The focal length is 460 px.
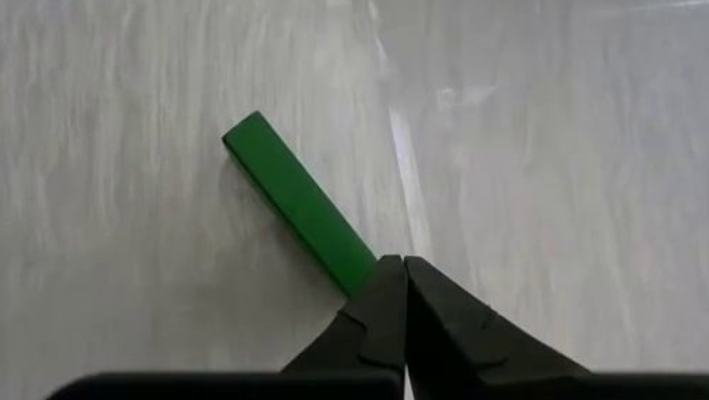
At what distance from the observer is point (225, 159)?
16.3cm

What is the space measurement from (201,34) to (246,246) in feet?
0.26

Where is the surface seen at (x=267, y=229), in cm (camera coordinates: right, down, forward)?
(-3.1, 1.0, 16.2)

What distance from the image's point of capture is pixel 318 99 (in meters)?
0.17

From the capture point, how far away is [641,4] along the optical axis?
0.20 metres

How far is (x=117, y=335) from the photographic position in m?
0.15

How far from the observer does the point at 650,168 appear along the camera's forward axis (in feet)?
0.62

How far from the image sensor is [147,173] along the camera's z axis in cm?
15.8

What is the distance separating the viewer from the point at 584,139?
0.19 m

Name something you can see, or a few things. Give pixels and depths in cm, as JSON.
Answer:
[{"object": "long green block", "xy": [295, 201], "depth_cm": 14.9}]

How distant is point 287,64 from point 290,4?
0.02m

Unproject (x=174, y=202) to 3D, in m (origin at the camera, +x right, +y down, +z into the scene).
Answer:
(-0.062, 0.001, 0.158)

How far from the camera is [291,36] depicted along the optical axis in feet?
0.57

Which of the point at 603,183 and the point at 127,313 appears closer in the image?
the point at 127,313

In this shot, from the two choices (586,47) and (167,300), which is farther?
(586,47)

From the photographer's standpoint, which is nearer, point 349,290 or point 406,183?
point 349,290

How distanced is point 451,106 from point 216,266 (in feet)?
0.35
